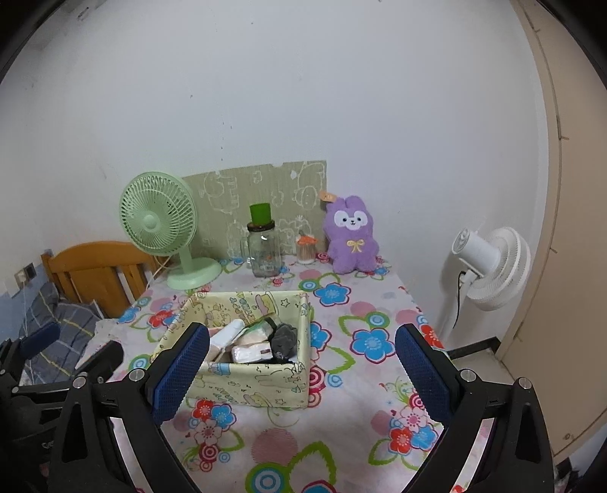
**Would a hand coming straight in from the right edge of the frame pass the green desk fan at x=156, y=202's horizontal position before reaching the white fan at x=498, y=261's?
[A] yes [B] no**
[B] no

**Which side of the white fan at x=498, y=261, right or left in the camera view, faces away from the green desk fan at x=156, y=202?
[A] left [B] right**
[B] right

